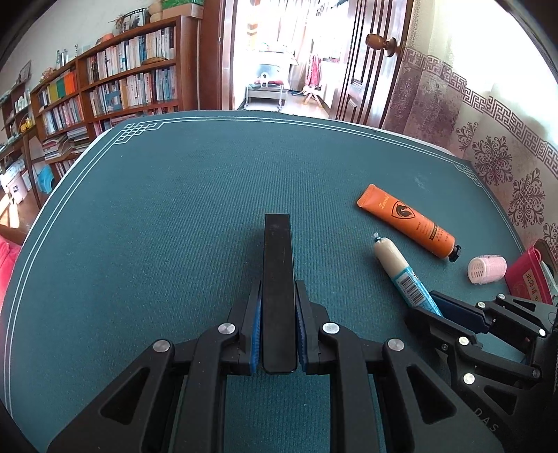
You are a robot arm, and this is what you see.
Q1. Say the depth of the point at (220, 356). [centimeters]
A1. Maybe 6.3 cm.

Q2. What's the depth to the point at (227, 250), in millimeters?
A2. About 147 mm.

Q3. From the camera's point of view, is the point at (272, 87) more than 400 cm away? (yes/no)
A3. No.

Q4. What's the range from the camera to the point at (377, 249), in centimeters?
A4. It's roughly 14.6 cm from the lens.

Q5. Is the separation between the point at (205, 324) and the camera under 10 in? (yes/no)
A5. Yes.

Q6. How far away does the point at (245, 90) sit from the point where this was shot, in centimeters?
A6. 259.1 cm, roughly.

